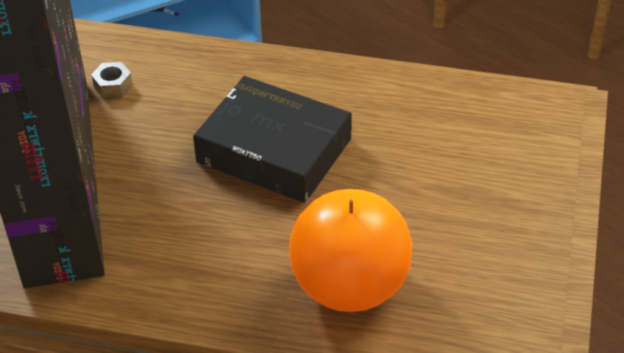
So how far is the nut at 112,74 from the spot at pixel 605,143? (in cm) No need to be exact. ~190 cm
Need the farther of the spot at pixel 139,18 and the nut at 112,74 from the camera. the spot at pixel 139,18
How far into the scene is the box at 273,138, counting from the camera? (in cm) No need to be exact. ~83 cm
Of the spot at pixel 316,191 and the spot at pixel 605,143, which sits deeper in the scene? the spot at pixel 605,143
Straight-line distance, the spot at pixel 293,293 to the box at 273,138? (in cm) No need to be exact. ~12 cm
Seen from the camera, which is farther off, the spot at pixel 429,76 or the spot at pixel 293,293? the spot at pixel 429,76
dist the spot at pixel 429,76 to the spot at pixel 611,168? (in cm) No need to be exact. ~176 cm
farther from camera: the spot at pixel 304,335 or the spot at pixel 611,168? the spot at pixel 611,168
